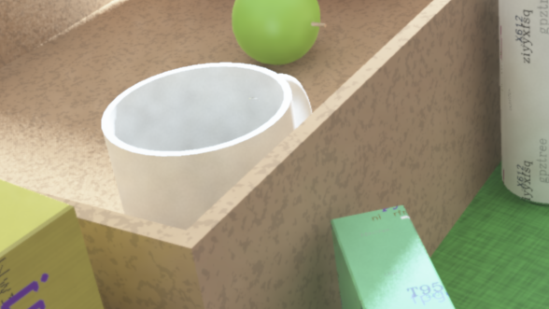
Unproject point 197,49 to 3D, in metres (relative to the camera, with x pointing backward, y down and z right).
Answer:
(-0.734, -0.078, -0.057)

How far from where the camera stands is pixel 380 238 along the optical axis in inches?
14.39

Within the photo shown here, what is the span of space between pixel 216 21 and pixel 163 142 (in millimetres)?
311

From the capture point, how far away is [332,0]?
0.779 m

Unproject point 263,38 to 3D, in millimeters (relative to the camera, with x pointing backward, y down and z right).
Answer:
(-658, -76, -7)

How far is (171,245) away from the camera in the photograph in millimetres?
317

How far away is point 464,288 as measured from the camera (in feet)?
1.519

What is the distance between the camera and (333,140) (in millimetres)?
381

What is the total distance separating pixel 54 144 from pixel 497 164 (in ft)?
0.911

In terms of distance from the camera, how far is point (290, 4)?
65.4 centimetres

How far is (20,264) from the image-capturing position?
264 mm

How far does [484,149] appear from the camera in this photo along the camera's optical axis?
1.727ft

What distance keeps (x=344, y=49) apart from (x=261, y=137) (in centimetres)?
30.5

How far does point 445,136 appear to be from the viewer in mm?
477

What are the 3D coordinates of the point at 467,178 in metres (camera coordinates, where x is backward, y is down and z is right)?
(-0.512, 0.013, 0.100)
